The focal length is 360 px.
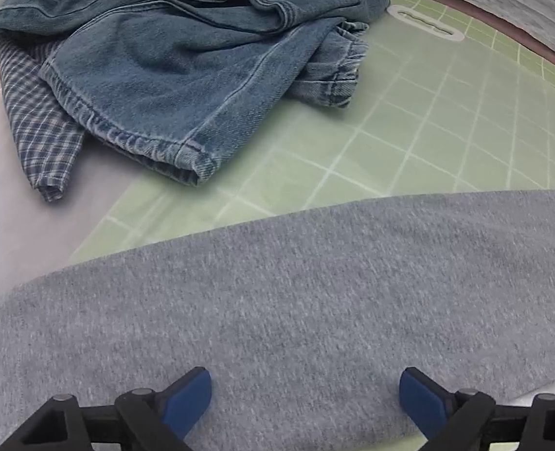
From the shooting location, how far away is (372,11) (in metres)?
0.35

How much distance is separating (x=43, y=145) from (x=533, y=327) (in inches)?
12.93

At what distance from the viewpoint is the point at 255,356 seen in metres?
0.16

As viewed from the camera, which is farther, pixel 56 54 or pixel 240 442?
pixel 56 54

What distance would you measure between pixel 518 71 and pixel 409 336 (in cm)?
38.1

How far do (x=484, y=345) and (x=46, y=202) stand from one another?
279 mm

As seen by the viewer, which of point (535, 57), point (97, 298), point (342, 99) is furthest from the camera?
point (535, 57)

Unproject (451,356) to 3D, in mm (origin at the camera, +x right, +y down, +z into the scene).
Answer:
(86, 62, 155)

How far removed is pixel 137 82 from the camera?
0.24 metres

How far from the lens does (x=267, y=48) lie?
0.27 meters

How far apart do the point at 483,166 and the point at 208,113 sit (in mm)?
198

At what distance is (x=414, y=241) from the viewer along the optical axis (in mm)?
197

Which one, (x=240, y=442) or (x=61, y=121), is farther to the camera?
(x=61, y=121)

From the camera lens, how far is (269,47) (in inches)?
10.82

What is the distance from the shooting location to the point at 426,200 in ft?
0.69

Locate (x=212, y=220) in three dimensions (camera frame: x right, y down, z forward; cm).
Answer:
(-3.6, -0.4, 20.2)

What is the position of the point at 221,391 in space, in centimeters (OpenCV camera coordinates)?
(-2.7, 7.4, 15.1)

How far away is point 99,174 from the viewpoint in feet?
0.72

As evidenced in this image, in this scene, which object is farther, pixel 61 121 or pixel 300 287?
pixel 61 121

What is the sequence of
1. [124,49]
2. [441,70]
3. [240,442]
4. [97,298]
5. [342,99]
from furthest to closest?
1. [441,70]
2. [124,49]
3. [342,99]
4. [97,298]
5. [240,442]

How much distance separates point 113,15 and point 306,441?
35.4cm

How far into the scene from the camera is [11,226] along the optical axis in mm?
199

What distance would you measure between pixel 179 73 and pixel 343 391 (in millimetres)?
260
